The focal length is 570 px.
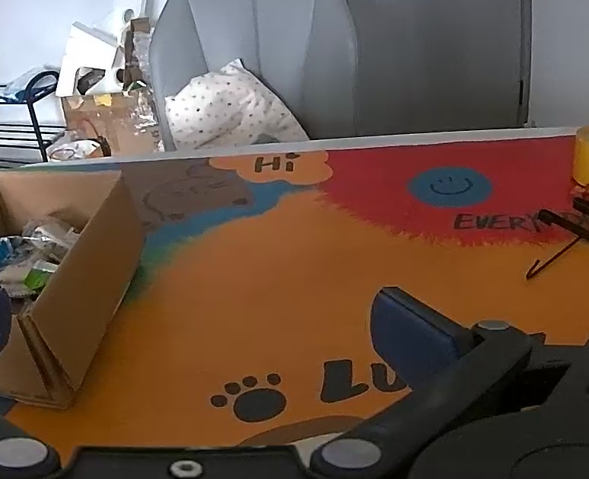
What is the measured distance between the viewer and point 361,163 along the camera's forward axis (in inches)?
26.46

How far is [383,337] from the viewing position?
5.03 inches

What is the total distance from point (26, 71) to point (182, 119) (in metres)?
1.485

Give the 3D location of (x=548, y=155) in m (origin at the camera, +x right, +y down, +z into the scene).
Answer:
(0.313, -0.089, 0.640)

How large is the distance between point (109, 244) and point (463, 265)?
0.307 metres

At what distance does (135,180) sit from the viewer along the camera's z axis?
68.8 cm

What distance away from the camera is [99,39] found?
1.806m

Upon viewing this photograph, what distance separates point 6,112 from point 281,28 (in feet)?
5.559

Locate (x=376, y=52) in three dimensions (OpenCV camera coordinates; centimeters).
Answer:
(32.2, -68.6, 204.0)

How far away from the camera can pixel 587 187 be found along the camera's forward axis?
551 mm

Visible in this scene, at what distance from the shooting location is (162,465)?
59 mm

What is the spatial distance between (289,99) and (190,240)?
2.382ft

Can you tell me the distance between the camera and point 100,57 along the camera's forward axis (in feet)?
6.203

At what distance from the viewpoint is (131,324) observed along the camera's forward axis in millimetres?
469

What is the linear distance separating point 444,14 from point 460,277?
67.87 inches

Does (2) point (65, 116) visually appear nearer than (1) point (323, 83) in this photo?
No

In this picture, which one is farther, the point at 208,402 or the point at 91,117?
the point at 91,117

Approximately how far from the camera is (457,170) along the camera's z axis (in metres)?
0.637

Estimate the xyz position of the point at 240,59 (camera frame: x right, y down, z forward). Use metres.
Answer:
(-0.112, -0.391, 1.196)

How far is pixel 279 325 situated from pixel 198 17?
93.3cm

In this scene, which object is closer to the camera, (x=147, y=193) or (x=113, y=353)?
(x=113, y=353)

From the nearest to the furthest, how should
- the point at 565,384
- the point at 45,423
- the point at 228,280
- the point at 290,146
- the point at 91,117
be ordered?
1. the point at 565,384
2. the point at 45,423
3. the point at 228,280
4. the point at 290,146
5. the point at 91,117

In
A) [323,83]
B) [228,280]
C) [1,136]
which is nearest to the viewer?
[228,280]
